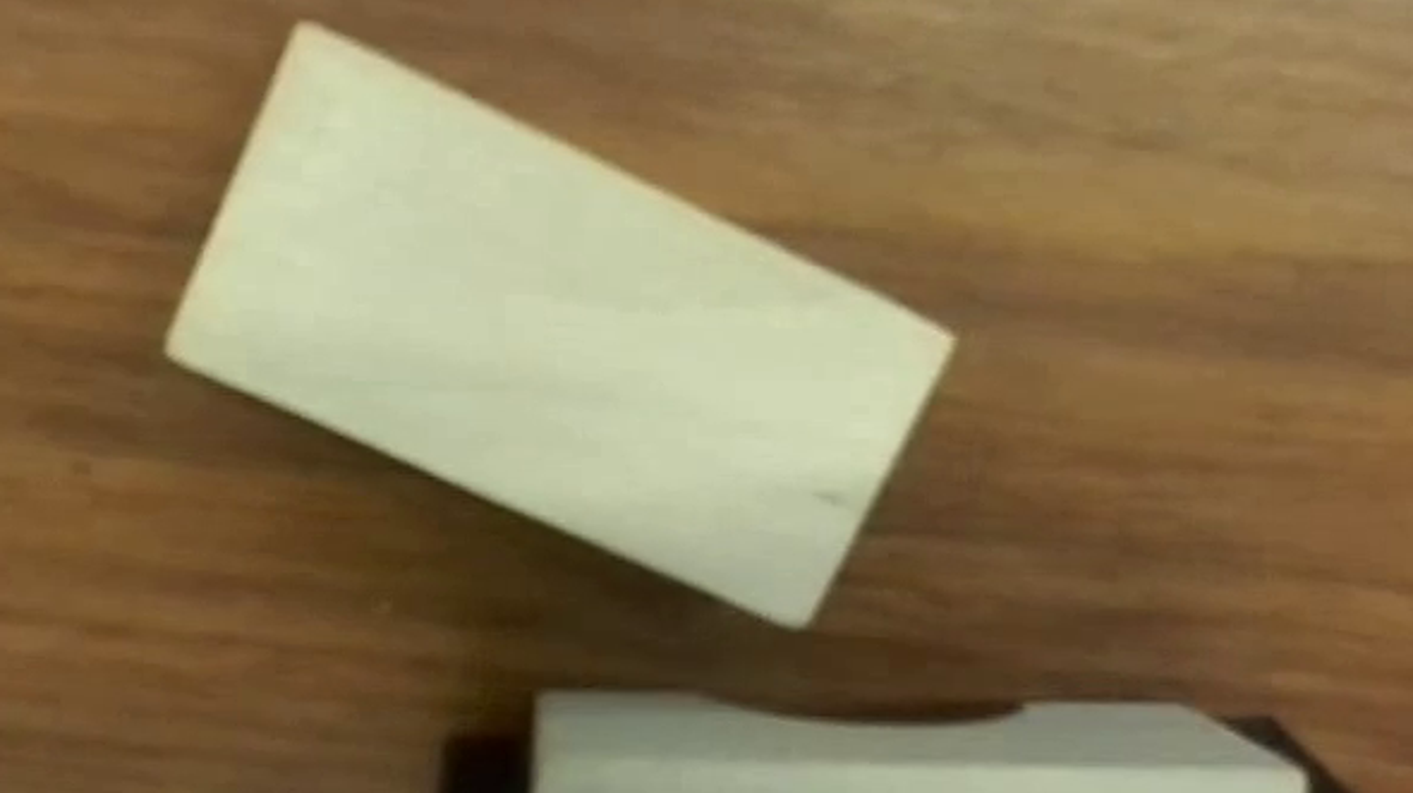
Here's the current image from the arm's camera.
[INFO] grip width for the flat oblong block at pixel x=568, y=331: 3.0 centimeters
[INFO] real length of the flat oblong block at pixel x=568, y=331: 6.2 centimeters
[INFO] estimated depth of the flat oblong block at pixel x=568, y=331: 15.0 centimeters
